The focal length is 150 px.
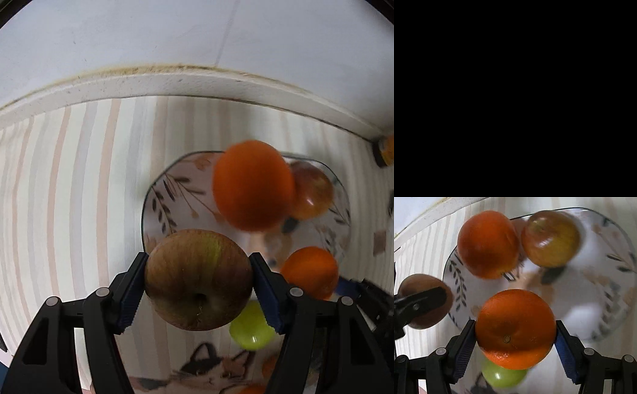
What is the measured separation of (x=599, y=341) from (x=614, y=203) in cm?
19.6

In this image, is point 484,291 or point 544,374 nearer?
point 544,374

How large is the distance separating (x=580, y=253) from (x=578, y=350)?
12.8 cm

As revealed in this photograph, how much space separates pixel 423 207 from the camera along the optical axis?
0.250m

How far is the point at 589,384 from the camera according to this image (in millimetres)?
47

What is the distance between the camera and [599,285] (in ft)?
0.489

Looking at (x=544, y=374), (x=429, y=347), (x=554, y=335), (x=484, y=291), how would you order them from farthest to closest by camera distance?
(x=429, y=347) > (x=484, y=291) > (x=544, y=374) > (x=554, y=335)

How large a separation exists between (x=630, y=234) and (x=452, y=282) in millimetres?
282

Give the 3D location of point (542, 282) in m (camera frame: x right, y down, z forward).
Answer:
(0.034, -0.016, 0.179)

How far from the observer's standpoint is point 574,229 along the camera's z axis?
0.401 ft

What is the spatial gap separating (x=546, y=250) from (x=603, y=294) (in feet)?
0.279

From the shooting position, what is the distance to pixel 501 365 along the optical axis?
0.102 m

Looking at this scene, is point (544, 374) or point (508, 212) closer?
point (544, 374)

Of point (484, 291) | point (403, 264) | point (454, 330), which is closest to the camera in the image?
point (484, 291)

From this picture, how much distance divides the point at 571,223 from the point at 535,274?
0.264ft

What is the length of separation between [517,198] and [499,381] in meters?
0.276

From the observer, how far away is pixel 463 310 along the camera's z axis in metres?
0.218

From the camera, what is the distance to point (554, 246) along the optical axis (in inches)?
4.95

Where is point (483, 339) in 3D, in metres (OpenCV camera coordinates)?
(-0.022, 0.032, 0.099)

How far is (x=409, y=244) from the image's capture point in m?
0.360

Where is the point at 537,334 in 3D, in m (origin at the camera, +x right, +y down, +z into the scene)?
(0.014, 0.025, 0.091)

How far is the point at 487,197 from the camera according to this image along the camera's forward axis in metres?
0.242

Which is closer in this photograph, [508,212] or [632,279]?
[632,279]
